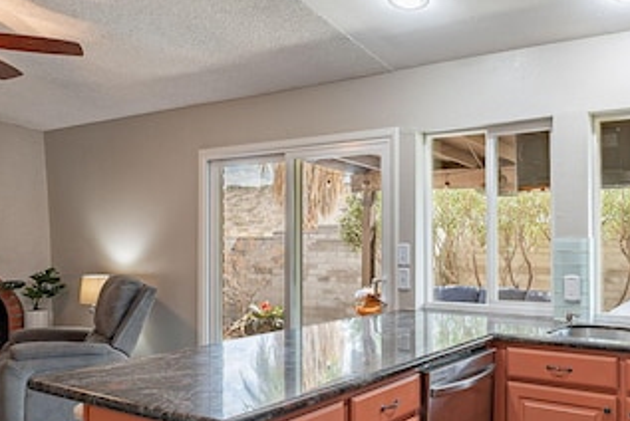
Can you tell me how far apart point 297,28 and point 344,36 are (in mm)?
268

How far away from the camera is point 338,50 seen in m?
3.52

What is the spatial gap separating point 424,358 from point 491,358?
0.59 meters

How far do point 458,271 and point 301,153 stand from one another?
4.66 feet

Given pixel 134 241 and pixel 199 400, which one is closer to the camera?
pixel 199 400

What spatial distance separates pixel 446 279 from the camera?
3.53 m

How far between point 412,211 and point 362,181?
483mm

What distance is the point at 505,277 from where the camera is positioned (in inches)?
130

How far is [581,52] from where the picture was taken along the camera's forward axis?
116 inches

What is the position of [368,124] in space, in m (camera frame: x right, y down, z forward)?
(0.37, -0.56, 3.79)

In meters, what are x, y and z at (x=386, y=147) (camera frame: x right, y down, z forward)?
(0.48, -0.40, 3.70)

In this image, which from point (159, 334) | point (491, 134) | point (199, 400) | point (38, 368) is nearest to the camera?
point (199, 400)

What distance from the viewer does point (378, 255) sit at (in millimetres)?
3799

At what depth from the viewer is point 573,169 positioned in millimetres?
2944

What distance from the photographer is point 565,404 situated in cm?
227

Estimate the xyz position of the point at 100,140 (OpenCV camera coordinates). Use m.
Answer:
(-1.87, -0.62, 5.66)

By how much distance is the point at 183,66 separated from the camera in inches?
162

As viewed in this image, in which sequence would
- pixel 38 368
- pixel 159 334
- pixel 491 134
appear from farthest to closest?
1. pixel 159 334
2. pixel 38 368
3. pixel 491 134

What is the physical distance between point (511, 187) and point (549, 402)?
1.40 meters

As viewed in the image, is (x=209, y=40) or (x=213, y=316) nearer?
(x=209, y=40)

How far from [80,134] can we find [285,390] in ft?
16.1

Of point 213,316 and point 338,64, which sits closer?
point 338,64

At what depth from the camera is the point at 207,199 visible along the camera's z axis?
472 centimetres
